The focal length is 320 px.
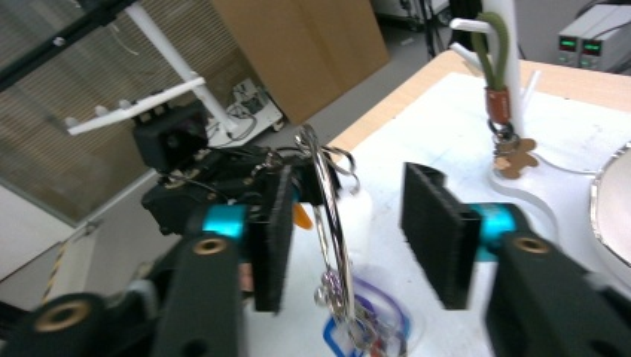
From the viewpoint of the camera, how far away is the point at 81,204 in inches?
91.76

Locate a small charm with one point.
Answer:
(515, 159)

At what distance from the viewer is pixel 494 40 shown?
0.840ft

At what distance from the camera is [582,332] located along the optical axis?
47mm

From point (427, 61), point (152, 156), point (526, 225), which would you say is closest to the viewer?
point (526, 225)

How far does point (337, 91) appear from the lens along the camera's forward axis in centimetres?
196.6

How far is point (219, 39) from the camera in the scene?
2.067m

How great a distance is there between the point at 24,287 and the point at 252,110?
77.32 inches

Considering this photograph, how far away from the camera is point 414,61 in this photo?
187.4 cm

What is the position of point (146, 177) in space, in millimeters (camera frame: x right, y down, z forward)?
(-1268, -1, 2419)

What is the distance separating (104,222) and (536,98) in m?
2.618

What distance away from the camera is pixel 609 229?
23.9 centimetres

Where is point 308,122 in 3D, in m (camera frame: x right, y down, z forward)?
(-0.040, -0.331, 1.943)

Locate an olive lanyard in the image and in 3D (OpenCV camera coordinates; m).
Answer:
(491, 57), at (0.147, -0.101, 0.268)

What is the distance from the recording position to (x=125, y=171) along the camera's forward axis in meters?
2.340

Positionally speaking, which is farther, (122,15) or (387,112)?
(122,15)

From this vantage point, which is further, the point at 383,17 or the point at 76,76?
the point at 383,17

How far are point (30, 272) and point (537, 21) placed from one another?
3.555m

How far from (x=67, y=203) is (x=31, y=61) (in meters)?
1.081

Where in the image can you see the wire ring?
(331,213)
